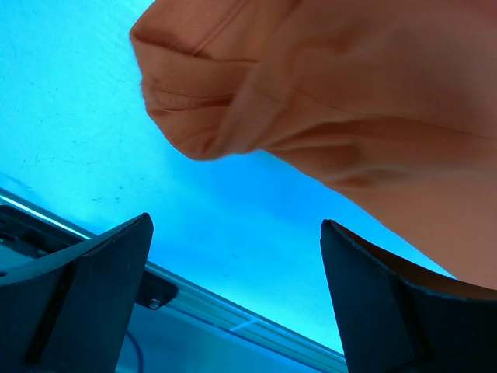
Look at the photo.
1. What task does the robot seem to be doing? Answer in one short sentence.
It seems to be handling a piece of cloth, perhaps to fold it.
2. Forward distance along the approach axis, fingertips to the metal rail at 233,322? (in cm) A rough figure will do.
Approx. 4 cm.
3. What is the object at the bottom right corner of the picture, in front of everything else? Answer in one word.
gripper
4. For alignment with the orange shirt at 349,101, is a left correction of the hand required?
No.
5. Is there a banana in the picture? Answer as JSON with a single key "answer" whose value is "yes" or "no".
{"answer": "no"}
6. how far ahead of the gripper tips is the orange shirt at 349,101 along its axis
(in cm) A rough figure will do.
Approx. 5 cm.
